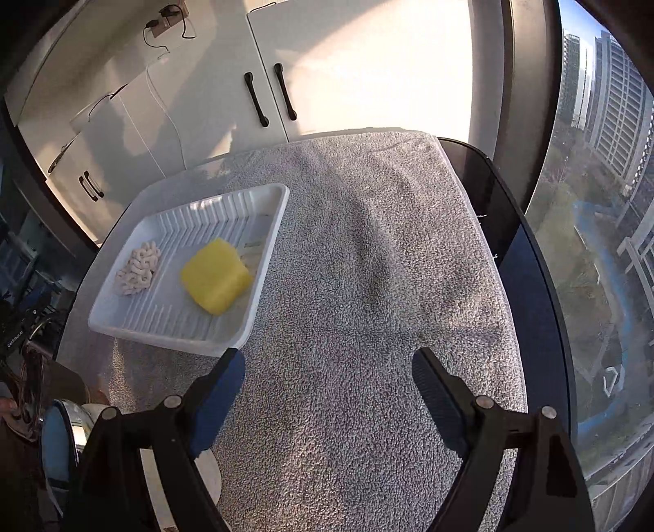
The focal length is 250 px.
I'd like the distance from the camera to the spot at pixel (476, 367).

The z-distance from the camera to the spot at pixel (476, 367) is 0.150 meters.

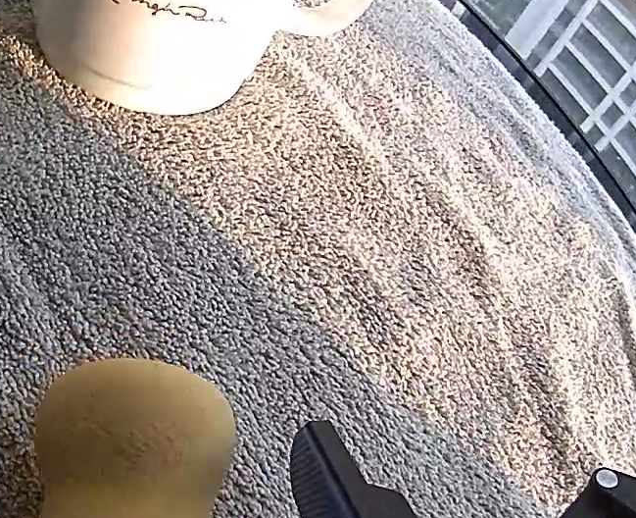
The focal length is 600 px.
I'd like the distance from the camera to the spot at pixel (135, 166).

The z-distance from the camera to the spot at pixel (135, 166) is 0.180 meters.

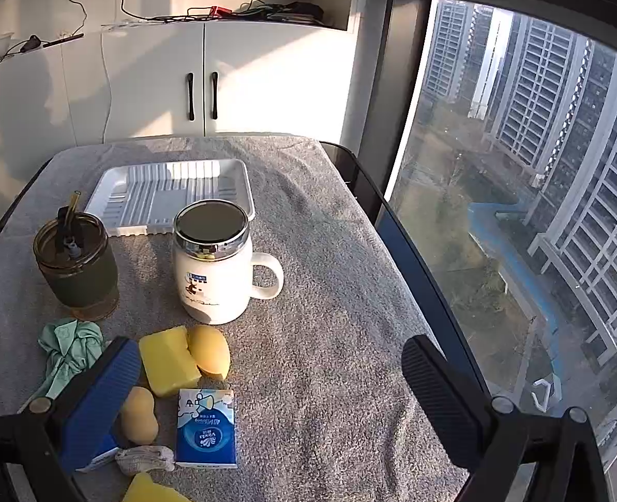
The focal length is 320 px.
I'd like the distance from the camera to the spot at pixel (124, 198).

The z-distance from the camera to the spot at pixel (124, 198) is 0.495 meters.

